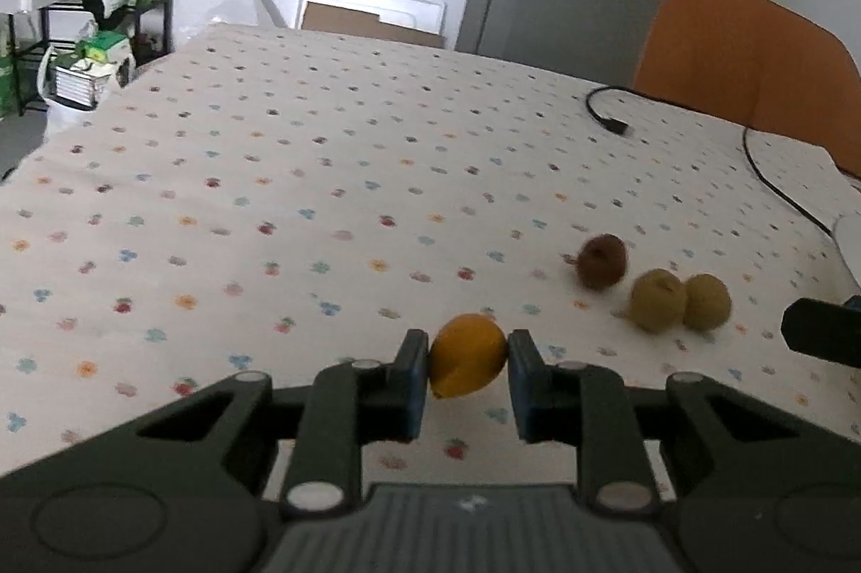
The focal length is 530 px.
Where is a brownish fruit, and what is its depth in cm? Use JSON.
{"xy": [601, 267], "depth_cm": 23.4}
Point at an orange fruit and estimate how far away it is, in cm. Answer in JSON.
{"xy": [470, 346], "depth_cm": 14.1}
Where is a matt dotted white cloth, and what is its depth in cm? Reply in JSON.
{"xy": [281, 202], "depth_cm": 23.8}
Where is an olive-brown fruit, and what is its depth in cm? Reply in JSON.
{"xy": [707, 295], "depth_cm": 22.7}
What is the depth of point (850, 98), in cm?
68.8
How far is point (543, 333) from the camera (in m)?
0.210
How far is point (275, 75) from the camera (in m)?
0.358
